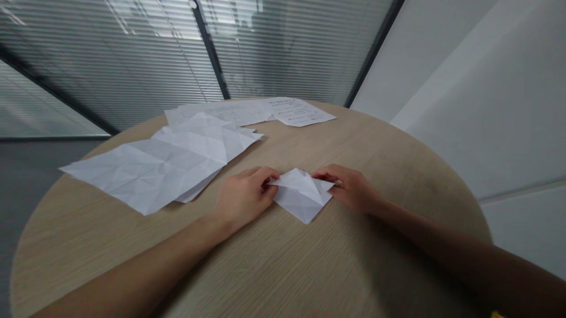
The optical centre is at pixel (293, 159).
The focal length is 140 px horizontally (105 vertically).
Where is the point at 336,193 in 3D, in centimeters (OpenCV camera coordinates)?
(7.2, 7.4, 23.5)

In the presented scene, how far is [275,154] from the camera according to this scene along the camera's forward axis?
342 mm

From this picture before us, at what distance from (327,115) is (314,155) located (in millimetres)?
278

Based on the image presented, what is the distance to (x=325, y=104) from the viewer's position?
0.640 m

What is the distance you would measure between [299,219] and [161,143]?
1.186 ft

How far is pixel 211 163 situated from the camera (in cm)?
28.0

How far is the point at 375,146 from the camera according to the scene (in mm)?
408

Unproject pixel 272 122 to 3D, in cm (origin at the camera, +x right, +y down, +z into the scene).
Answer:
(-6.6, -15.7, 45.6)

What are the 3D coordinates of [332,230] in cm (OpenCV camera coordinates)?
(6.2, 14.7, 22.2)

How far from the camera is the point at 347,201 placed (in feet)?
0.738

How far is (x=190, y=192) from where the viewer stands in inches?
9.38

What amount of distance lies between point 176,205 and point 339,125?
0.496 m

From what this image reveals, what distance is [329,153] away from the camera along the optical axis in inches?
14.45

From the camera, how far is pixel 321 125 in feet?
1.547

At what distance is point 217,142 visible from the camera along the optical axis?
315mm

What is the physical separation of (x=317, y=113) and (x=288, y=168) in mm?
355
